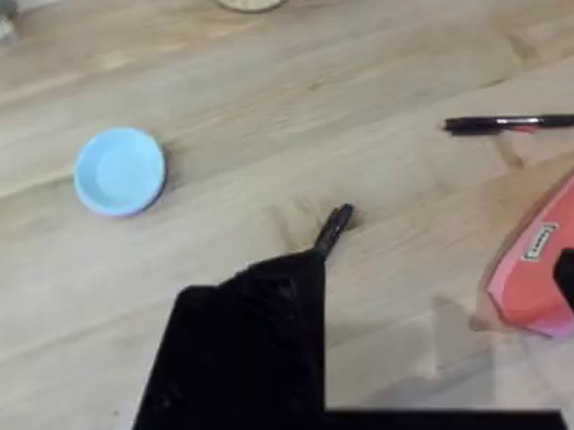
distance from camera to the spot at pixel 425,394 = 42.9 cm
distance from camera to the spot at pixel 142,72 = 52.0 cm
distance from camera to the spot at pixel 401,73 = 51.0 cm
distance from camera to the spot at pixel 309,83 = 51.1 cm
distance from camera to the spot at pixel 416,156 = 48.6 cm
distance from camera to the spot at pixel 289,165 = 48.9 cm
